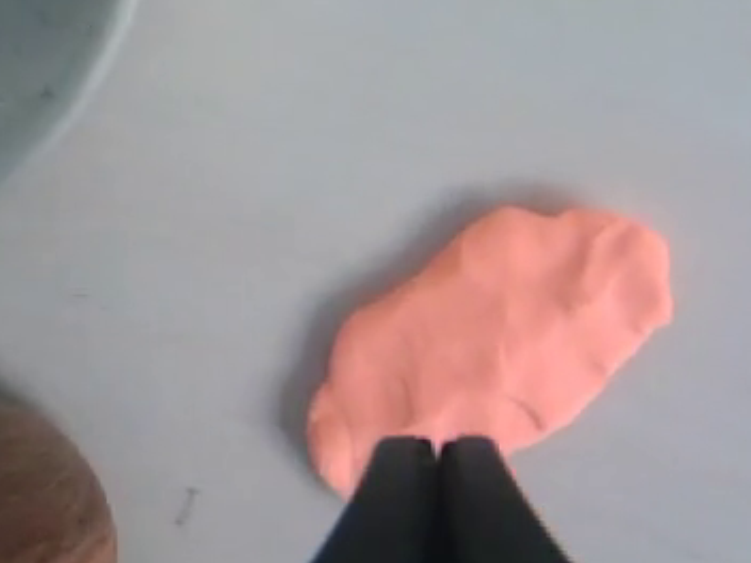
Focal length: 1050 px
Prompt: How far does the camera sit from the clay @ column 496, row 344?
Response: ~210 mm

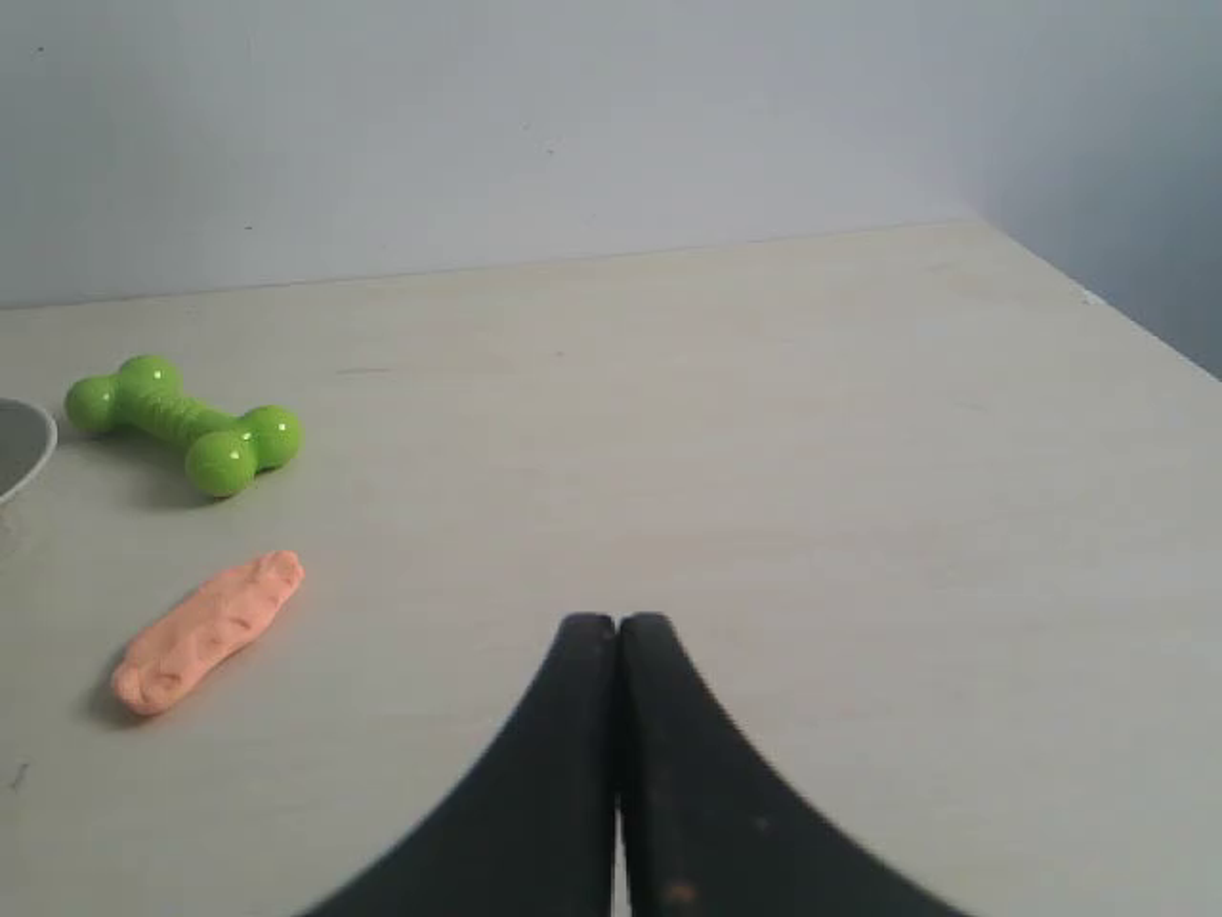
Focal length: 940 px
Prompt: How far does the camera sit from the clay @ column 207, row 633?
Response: ~365 mm

